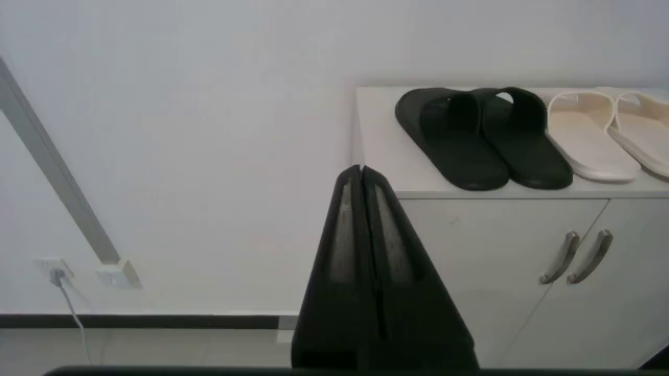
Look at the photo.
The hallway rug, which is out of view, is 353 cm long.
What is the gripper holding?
Nothing.
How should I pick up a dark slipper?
Grip it by the strap over the top and lift it straight up.
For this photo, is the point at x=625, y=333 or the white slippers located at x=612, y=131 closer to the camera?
the white slippers located at x=612, y=131
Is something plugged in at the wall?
Yes, a white plug with a cord is in an outlet on the left.
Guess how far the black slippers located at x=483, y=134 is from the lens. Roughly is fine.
around 34 centimetres
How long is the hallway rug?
The hallway rug is 353 cm long.
